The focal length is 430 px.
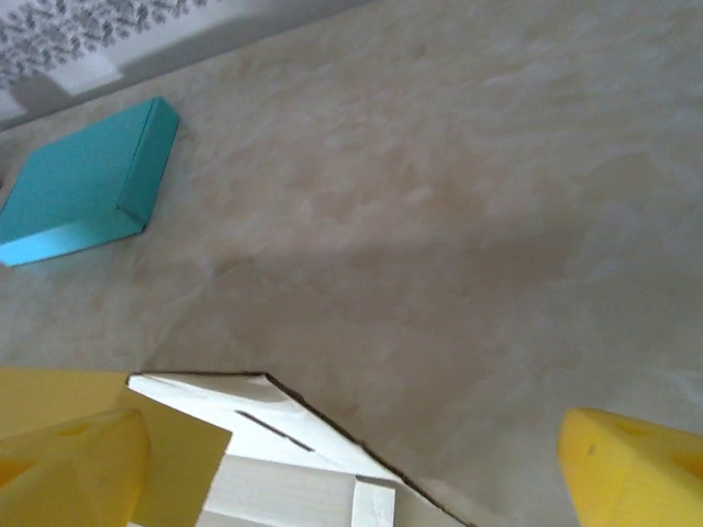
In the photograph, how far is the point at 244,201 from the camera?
0.328 m

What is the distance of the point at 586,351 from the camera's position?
185 millimetres

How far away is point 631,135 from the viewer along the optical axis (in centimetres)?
22.0

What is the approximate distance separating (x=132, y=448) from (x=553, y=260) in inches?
7.53

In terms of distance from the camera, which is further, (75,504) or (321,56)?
(321,56)

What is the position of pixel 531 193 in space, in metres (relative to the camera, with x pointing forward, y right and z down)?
(0.230, 0.096, -0.040)

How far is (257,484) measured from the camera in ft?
0.727

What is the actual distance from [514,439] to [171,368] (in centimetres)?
21.3

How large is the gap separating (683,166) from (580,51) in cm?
10.1

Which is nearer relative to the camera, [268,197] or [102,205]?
[268,197]

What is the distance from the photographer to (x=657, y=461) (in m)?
0.068

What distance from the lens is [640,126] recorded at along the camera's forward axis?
22.0cm

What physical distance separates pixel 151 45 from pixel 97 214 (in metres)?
0.255

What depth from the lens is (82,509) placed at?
7.3cm

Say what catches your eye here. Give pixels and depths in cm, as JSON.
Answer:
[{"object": "teal box", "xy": [88, 180], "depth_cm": 38.8}]

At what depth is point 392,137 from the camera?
0.955ft

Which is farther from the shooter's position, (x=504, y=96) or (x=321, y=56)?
(x=321, y=56)

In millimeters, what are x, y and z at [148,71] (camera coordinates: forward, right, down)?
(529, -251, -243)
